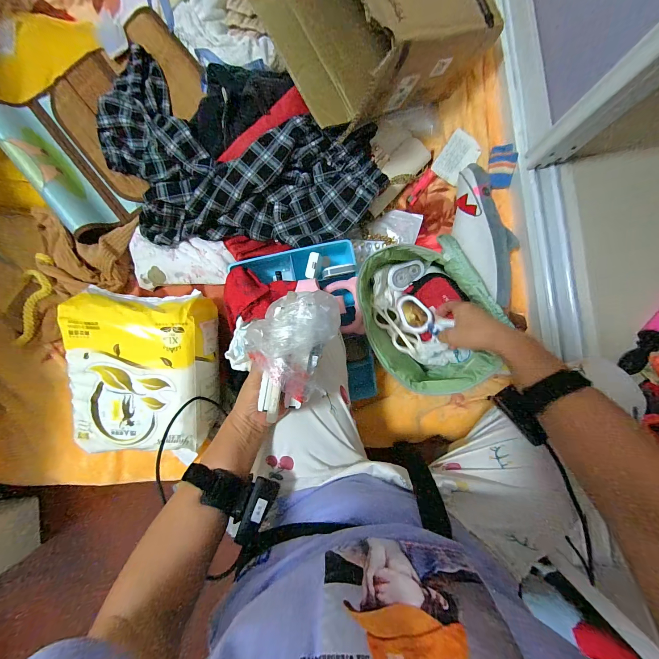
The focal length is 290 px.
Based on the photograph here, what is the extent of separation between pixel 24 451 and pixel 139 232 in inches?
22.39

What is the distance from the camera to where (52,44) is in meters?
0.637

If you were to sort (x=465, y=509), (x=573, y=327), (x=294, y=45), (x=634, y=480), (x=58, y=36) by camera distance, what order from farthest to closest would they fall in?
(x=58, y=36)
(x=573, y=327)
(x=294, y=45)
(x=465, y=509)
(x=634, y=480)

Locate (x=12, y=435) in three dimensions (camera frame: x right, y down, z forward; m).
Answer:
(-0.723, 0.241, 0.657)

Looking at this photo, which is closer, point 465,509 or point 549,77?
point 465,509

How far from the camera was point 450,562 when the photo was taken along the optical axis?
0.236m

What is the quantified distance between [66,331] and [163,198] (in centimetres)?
29.5

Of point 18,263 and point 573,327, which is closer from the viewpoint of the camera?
point 573,327

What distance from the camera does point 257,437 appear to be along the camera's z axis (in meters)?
0.371

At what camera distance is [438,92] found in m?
0.573

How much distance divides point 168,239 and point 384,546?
63.6 centimetres

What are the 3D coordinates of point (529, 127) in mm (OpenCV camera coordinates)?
(396, -401, 571)

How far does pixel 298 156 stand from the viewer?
53.1 centimetres

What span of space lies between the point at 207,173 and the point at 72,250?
319 millimetres

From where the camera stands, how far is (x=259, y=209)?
54.9 centimetres

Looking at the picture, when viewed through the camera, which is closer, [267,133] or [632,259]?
[267,133]

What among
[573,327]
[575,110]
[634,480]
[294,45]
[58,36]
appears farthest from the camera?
[58,36]

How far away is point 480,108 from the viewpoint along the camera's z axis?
63.0 centimetres

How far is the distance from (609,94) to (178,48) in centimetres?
75.3

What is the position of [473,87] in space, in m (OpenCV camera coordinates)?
(0.313, -0.528, 0.628)

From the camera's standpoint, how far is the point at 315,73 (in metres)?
0.524

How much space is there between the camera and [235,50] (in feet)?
1.776

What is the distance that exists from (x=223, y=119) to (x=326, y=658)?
2.359 feet
